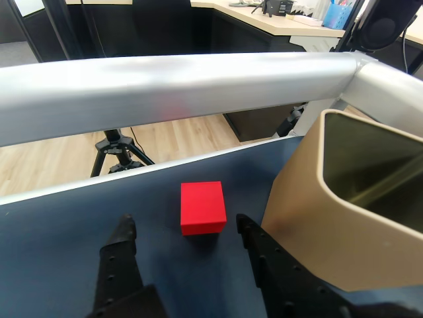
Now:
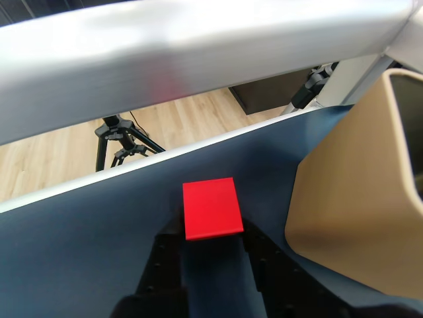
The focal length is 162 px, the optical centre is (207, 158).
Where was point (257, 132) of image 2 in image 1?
[243, 151]
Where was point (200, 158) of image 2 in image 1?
[194, 168]
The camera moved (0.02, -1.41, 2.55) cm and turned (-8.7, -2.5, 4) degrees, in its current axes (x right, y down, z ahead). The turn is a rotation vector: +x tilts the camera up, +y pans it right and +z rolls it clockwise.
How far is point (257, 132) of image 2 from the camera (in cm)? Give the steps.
Same point in image 1: (243, 151)
Lens distortion: small
Corrected for the turn = (243, 151) rotated by (8.7, 2.5, -4) degrees = (250, 123)
Shift in y = 123 - 132 = -9 px, too small to triangulate
Depth by eye ≈ 14.7 cm
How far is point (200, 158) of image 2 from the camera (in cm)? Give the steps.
Same point in image 1: (194, 168)
Lens distortion: small
Corrected for the turn = (194, 168) rotated by (8.7, 2.5, -4) degrees = (201, 144)
Shift in y = 144 - 158 = -14 px
Pixels from centre = 144 - 158 = -14 px
Depth = (focal length · move down - pixels from centre · move ahead) / shift = (162 · (-1.41) - (-14) · 2.55) / (-14) = (-228.42 - (-35.7)) / (-14) = -192.72 / (-14) = 13.8 cm
